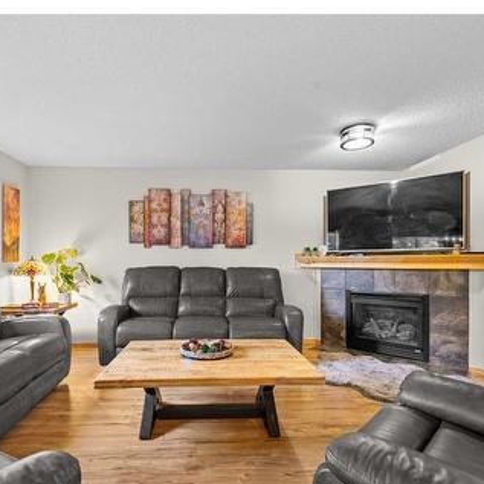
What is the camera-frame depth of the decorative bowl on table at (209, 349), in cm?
205.3
